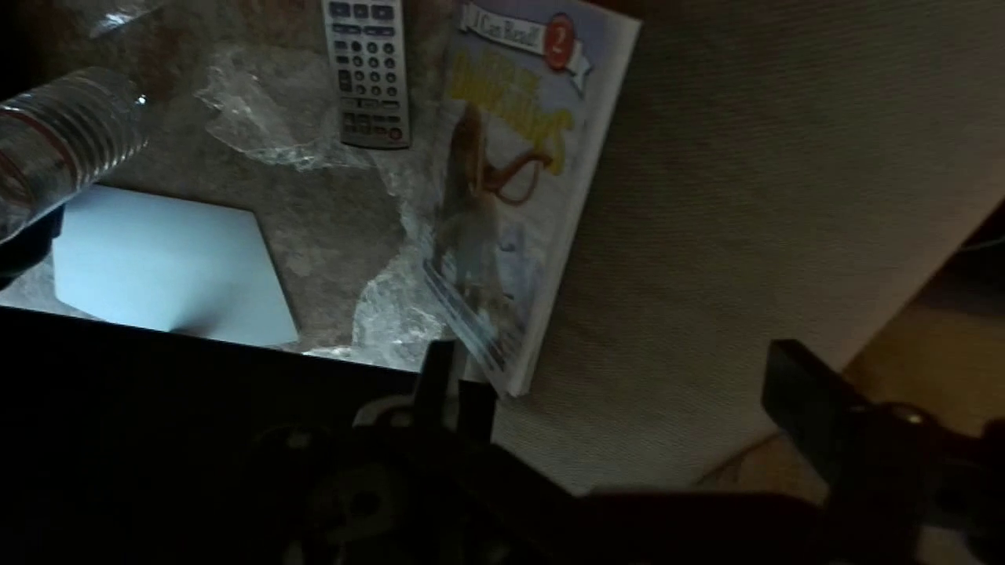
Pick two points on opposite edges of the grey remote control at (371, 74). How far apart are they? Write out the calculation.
Real span ≈ 4.8 cm
Edges: (337, 76), (406, 72)
Span in the image = √((406 - 337)² + (76 - 72)²) = 69 px
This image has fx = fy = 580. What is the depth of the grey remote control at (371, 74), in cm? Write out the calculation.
Depth = focal length · real span / span in the image = 580 · 4.8 / 69 = 40.3 cm
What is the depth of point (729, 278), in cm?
29.8
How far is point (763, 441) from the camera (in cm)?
36.8
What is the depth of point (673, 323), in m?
0.318
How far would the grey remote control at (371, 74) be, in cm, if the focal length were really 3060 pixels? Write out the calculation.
Depth = focal length · real span / span in the image = 3060 · 4.8 / 69 = 212.9 cm
